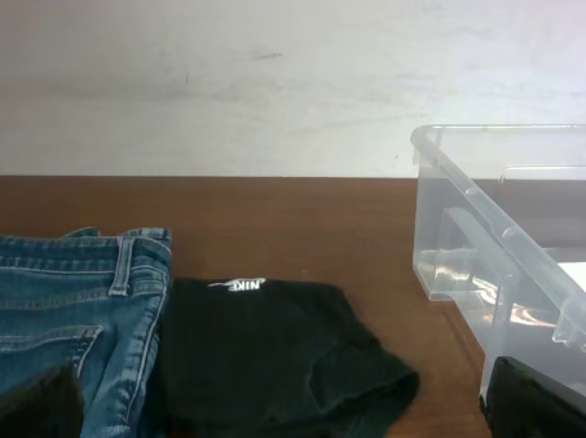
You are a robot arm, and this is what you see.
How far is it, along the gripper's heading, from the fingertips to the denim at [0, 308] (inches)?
7.3 inches
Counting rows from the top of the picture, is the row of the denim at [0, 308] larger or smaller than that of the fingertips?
smaller
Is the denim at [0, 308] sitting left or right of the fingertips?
left
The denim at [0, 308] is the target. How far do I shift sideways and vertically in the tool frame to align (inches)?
left 8.5 inches / down 4.6 inches
